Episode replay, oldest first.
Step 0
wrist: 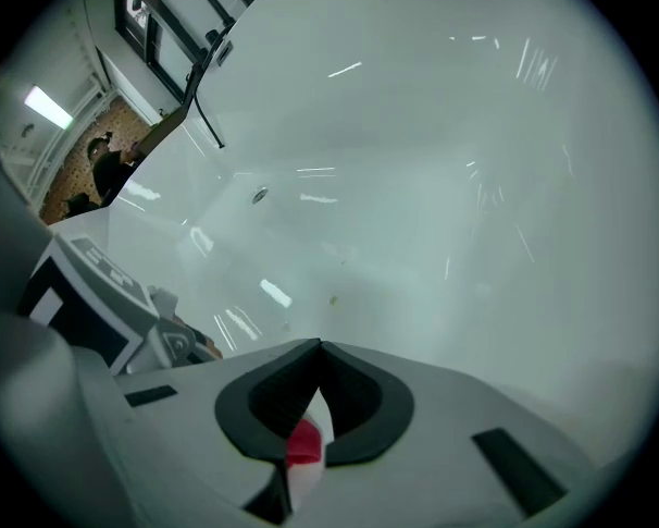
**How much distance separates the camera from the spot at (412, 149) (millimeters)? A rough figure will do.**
About 228mm

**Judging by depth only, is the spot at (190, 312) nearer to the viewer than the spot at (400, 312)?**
No

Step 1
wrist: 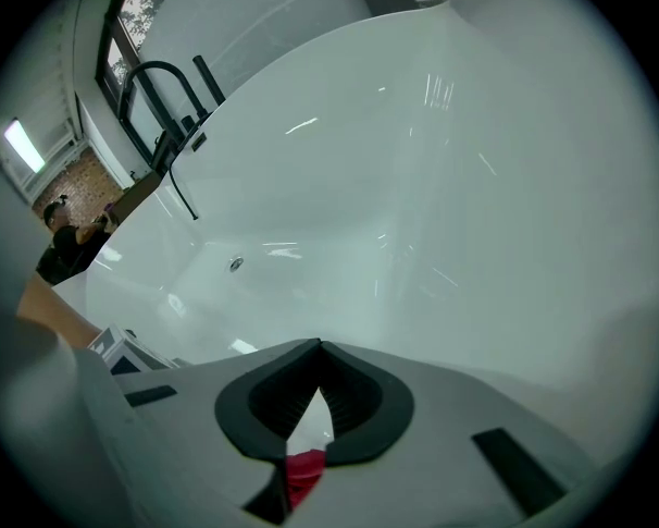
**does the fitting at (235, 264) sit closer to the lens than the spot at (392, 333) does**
No

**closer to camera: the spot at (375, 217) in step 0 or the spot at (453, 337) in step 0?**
The spot at (453, 337) in step 0

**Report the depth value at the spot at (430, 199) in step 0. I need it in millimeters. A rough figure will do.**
About 223mm

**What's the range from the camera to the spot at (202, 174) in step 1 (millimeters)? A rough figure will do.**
About 456mm

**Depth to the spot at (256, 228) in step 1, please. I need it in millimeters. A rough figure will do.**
About 536mm

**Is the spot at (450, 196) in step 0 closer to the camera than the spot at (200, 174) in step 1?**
Yes

